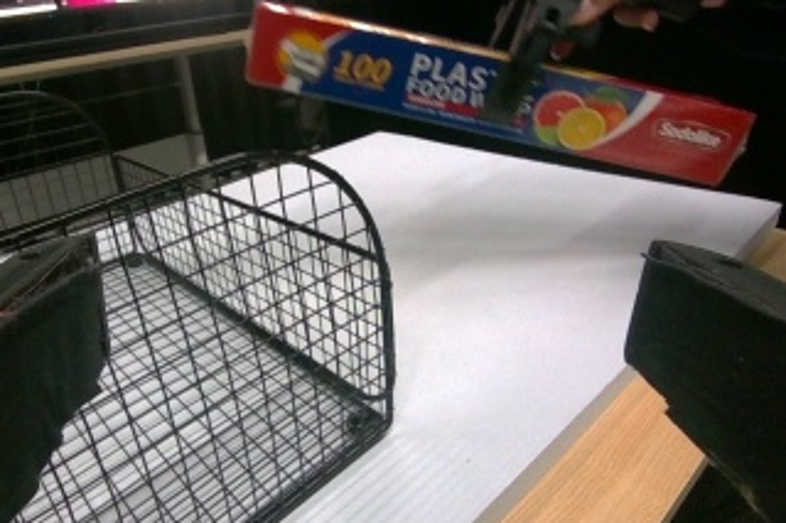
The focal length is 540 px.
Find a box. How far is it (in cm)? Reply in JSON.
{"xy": [411, 72], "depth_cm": 36.1}
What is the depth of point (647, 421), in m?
0.294
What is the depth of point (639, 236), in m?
0.451
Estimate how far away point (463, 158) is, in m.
0.685
